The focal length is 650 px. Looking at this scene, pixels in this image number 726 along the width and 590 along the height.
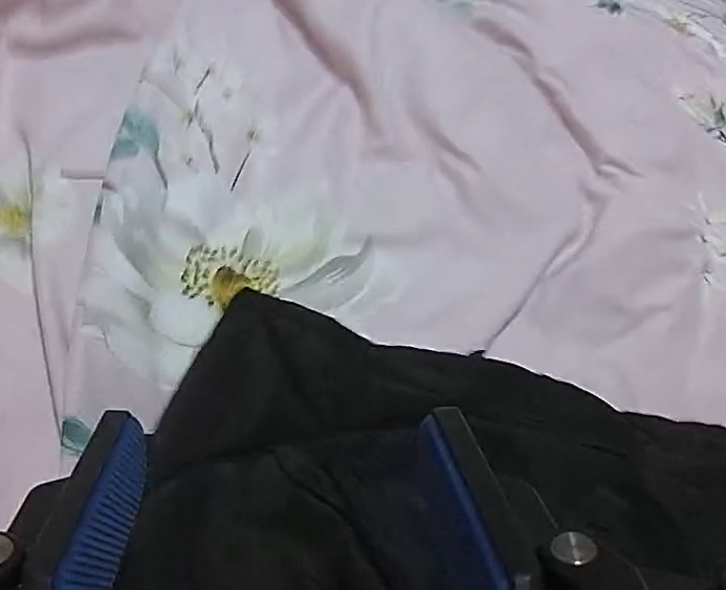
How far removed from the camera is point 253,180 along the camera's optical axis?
0.395 m

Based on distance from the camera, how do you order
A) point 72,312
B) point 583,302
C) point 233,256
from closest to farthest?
1. point 72,312
2. point 233,256
3. point 583,302

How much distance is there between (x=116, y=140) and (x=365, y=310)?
17.5 cm

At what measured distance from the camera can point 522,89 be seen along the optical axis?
1.741ft

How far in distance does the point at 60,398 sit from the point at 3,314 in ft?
0.205

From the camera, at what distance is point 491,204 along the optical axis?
0.437 m

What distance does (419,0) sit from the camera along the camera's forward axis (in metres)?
0.542

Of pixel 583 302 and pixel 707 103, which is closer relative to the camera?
pixel 583 302

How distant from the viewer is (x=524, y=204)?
0.444 m

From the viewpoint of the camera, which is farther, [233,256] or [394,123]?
[394,123]

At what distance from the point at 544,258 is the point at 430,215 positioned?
0.273ft

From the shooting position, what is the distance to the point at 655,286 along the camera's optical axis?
0.436 m

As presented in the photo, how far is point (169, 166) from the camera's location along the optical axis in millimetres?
363

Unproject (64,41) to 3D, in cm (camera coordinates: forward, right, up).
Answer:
(41.9, -22.1, 19.0)

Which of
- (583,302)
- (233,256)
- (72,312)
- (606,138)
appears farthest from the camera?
(606,138)

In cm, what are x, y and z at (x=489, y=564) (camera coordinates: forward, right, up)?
(7.7, 1.7, -3.4)

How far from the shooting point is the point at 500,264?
0.414 meters

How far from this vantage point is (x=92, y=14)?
430 millimetres

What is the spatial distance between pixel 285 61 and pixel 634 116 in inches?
12.98

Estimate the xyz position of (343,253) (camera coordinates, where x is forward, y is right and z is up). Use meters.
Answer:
(0.385, -0.012, 0.025)

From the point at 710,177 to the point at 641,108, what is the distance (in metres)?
0.095

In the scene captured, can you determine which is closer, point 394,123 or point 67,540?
point 67,540

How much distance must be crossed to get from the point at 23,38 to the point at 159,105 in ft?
0.478
